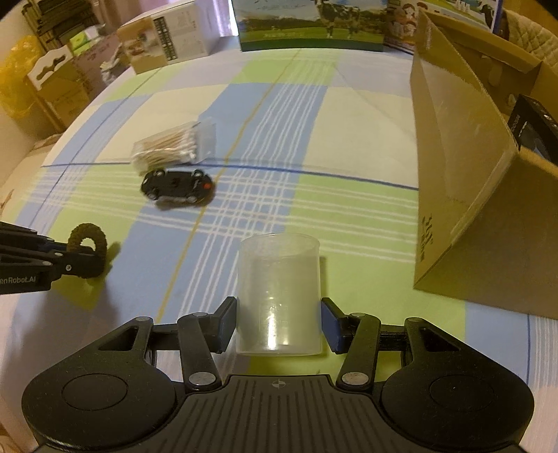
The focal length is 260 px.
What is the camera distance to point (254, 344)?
4.93 inches

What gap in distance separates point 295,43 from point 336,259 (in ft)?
1.414

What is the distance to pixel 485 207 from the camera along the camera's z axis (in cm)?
8.3

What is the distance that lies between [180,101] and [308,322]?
361 millimetres

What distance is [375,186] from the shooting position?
217 millimetres

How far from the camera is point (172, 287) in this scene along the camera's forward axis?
0.618 ft

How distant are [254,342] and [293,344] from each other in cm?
2.0

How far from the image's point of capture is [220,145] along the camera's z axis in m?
0.265

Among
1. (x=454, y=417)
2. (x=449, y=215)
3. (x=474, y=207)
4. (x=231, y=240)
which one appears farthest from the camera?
(x=231, y=240)

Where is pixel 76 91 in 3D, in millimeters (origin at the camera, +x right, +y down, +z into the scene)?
(-880, -656, 742)

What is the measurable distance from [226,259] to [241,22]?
0.442 m

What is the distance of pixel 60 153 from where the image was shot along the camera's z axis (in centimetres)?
33.3

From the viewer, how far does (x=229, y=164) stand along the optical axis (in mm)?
248

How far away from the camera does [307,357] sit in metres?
0.154

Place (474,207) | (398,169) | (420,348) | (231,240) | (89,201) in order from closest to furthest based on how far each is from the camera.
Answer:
(420,348)
(474,207)
(231,240)
(398,169)
(89,201)

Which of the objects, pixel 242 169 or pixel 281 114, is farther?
pixel 281 114

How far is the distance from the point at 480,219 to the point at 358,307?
0.101 meters

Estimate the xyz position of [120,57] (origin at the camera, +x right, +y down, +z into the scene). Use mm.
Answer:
(-677, -794, 759)

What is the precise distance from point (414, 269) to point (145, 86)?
1.710 feet

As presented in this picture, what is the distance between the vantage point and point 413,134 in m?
0.248

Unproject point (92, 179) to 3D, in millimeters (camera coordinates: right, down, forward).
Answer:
(-243, -82, 274)

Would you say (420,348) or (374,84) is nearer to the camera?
(420,348)

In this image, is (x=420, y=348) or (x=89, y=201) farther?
(x=89, y=201)
